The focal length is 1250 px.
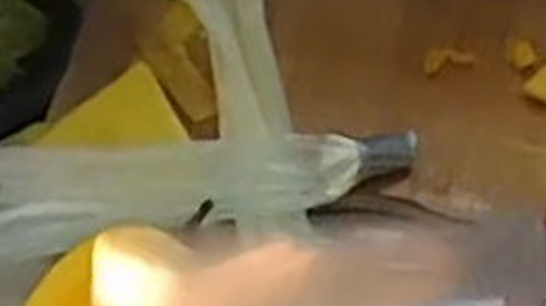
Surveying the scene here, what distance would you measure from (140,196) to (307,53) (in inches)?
5.08

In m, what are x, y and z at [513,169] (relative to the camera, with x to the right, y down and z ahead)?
(0.126, 0.009, 0.650)

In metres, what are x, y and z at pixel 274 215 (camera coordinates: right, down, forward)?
(0.001, 0.031, 0.632)

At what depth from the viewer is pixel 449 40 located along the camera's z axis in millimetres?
689

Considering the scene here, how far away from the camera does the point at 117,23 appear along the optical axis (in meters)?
0.72

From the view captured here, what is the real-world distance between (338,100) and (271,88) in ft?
0.12

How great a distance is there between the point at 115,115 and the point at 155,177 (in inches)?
2.27

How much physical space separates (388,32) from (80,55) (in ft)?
0.58

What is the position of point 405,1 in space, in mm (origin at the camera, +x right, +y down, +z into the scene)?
(76, -87, 714)

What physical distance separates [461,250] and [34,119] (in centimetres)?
24.1

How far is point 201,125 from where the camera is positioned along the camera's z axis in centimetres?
67.6

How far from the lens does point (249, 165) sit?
640 millimetres

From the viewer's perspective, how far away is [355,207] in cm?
64.5

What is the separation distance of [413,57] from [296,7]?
0.240 feet

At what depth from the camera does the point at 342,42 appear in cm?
70.0

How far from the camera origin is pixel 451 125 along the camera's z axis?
2.177 feet

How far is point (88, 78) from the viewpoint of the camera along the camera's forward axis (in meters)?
0.72

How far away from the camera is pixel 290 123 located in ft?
2.13
